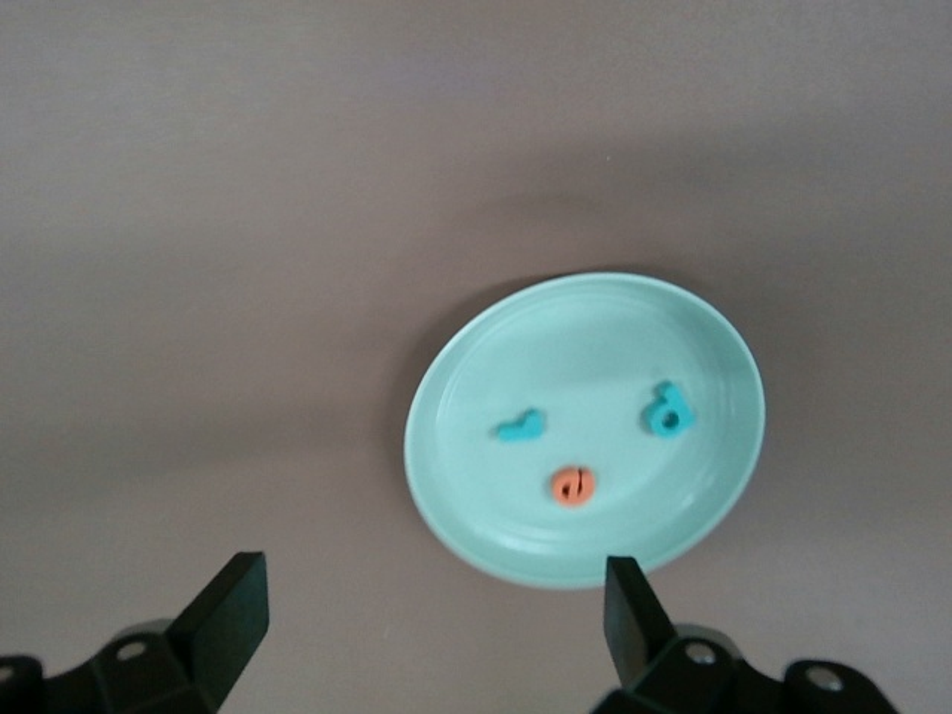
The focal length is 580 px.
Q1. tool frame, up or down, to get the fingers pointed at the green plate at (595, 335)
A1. up

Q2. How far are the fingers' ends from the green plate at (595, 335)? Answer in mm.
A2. 180 millimetres

